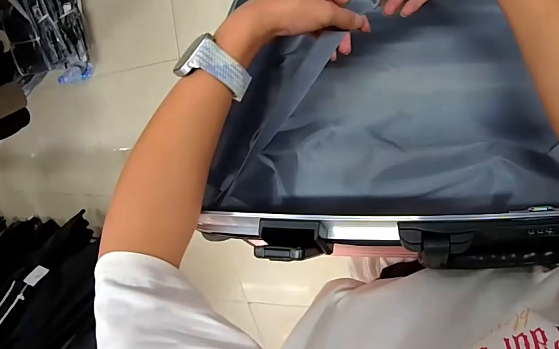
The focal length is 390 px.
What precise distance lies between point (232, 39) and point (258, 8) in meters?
0.037

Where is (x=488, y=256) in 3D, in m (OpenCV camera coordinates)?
(0.167, 0.071, 0.284)

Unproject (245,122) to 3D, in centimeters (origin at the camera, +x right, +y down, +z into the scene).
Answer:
(-4.3, -6.4, 48.8)

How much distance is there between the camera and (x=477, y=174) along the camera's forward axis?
406 millimetres

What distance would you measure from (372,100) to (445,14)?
19.5 centimetres

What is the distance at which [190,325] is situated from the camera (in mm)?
262

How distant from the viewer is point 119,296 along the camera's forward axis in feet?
0.837

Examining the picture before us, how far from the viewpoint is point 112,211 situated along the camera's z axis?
289mm

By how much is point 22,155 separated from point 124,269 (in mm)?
2266

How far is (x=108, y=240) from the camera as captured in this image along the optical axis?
291 millimetres

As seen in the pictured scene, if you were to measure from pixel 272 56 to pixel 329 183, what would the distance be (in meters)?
0.200

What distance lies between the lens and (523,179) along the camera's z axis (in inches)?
15.46

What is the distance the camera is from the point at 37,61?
124.8 centimetres

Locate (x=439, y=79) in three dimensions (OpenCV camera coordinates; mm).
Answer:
(208, -126, 477)

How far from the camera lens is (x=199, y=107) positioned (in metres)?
0.294

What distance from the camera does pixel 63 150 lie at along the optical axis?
1.754m

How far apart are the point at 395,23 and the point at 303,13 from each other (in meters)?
0.282
